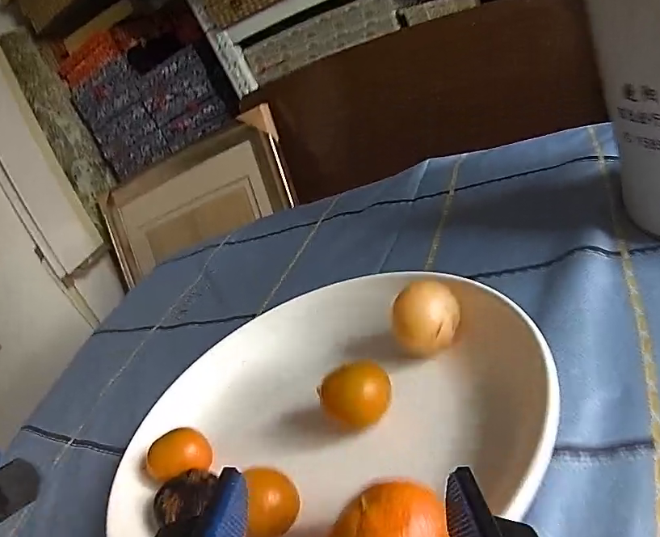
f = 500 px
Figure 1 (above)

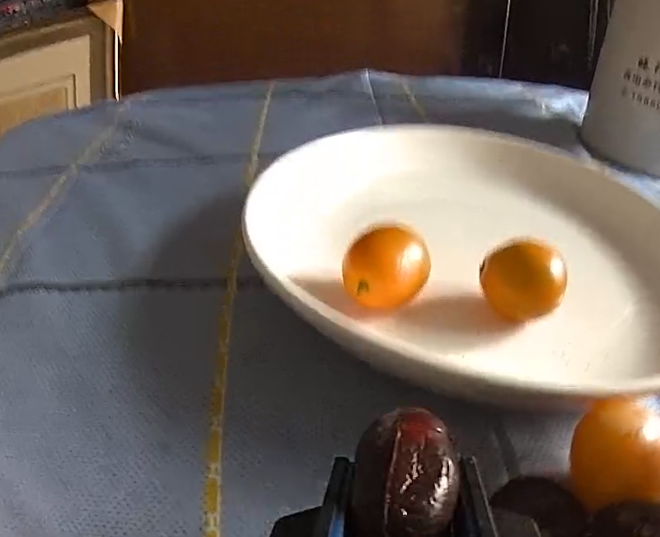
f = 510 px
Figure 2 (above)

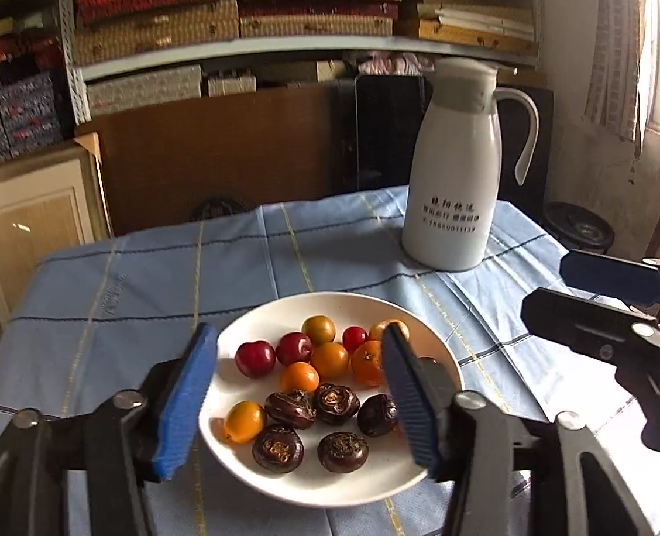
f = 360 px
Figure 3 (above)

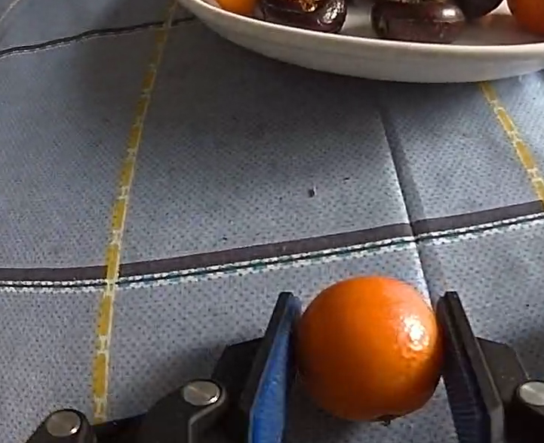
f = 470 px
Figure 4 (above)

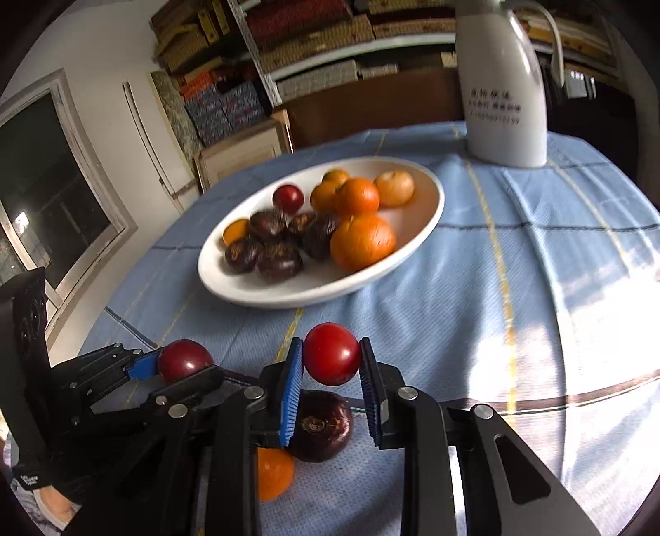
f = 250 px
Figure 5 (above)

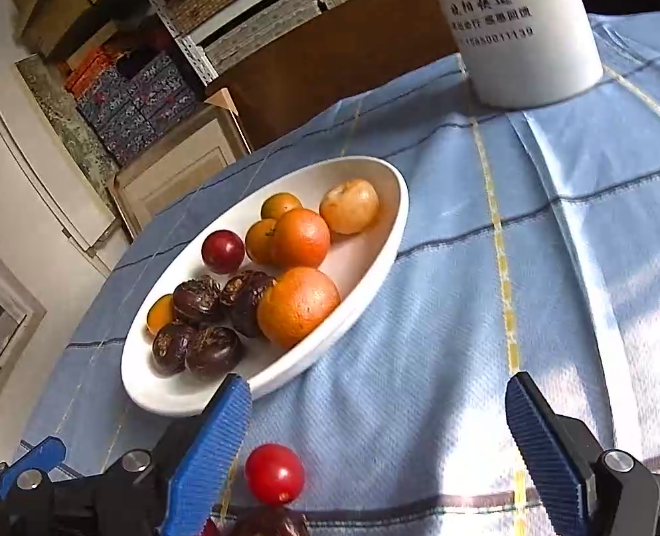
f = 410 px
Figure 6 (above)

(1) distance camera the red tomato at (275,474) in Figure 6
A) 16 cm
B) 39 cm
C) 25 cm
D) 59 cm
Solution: A)
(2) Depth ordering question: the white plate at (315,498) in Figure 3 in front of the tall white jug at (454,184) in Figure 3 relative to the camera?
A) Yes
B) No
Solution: A)
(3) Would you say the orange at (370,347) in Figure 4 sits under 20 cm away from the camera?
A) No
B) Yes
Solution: B)
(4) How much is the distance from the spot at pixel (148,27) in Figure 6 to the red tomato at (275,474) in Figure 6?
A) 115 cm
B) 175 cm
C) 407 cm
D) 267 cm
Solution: B)
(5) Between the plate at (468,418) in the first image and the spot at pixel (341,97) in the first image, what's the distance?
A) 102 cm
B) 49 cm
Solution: A)
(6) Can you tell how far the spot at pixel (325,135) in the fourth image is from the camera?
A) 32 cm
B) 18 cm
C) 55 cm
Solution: B)
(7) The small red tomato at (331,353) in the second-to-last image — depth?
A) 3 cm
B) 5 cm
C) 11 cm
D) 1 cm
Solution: C)
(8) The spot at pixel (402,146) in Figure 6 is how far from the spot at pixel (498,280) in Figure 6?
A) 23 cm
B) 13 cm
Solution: A)
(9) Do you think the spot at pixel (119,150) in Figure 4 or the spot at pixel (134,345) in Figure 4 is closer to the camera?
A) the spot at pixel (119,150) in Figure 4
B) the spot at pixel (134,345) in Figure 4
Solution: B)
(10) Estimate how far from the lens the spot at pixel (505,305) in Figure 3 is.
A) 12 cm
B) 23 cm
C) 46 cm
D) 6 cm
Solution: C)
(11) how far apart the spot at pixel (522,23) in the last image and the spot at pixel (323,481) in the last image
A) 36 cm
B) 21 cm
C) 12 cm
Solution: A)
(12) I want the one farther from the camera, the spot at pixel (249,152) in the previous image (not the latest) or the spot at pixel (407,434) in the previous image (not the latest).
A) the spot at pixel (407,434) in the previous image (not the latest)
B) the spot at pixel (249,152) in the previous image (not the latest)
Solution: B)
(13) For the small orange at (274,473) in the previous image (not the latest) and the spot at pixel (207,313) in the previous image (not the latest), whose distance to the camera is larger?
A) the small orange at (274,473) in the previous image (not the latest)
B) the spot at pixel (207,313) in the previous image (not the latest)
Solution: B)
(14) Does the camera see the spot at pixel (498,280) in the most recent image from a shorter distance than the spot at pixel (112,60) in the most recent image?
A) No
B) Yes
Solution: B)
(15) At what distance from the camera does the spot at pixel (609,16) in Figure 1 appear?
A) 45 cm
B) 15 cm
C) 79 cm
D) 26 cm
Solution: D)
